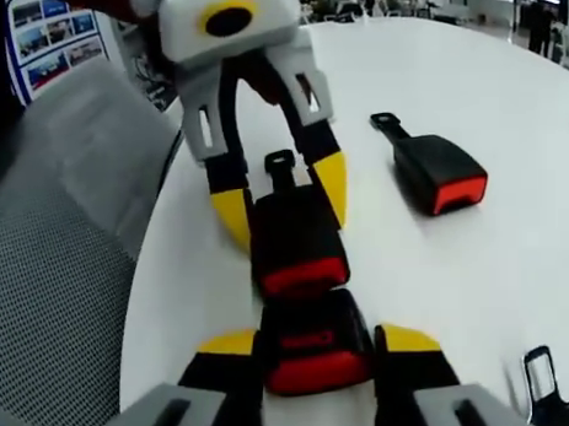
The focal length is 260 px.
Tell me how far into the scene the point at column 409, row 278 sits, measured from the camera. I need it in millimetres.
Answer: 135 mm.
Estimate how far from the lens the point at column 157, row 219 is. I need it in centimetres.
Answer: 23.3 cm.
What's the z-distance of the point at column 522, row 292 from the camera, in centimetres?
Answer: 10.1 cm.
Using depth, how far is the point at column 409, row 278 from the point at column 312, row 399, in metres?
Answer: 0.087 m.
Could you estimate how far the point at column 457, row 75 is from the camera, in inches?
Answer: 13.3 in.
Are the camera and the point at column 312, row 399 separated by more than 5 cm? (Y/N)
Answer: Y.
